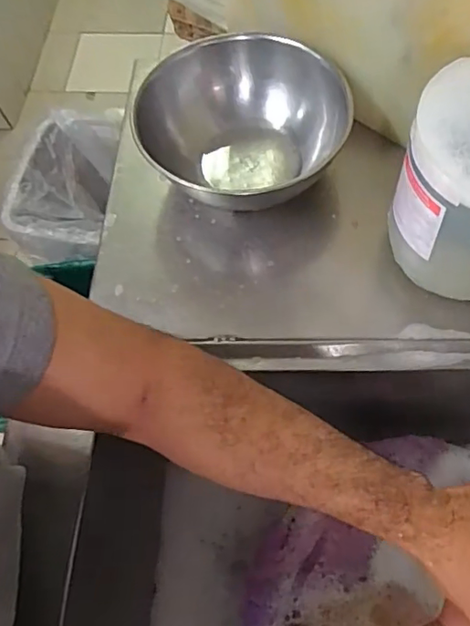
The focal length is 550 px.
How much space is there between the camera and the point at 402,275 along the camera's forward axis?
21.63 inches

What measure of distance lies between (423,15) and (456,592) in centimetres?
46.8

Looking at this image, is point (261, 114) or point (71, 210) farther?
point (71, 210)

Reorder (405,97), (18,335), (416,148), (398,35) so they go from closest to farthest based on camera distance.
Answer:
(18,335) → (416,148) → (398,35) → (405,97)

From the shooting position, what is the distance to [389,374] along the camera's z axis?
0.513 m

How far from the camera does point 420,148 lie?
0.403 meters

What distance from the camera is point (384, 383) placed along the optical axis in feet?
1.804

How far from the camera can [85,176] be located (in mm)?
1178

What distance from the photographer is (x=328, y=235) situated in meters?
0.578

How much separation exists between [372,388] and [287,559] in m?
0.214

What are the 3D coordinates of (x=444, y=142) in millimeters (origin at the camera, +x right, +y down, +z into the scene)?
(155, -126, 388)

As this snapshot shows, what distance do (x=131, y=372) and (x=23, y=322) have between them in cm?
7.8

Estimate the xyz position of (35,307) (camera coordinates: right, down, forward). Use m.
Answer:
(-0.102, -0.003, 0.298)

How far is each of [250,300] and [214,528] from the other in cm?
34.7

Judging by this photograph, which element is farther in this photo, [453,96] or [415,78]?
[415,78]

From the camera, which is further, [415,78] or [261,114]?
[261,114]

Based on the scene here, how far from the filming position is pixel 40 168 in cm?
115.5

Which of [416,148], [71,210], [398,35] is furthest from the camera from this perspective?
[71,210]

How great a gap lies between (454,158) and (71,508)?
0.442m

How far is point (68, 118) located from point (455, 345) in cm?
92.0

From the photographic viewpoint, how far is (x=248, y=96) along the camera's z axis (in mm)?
625

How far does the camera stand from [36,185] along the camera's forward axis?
3.648 ft

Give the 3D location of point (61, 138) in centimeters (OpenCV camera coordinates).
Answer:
(-34.1, -34.9, 114.2)
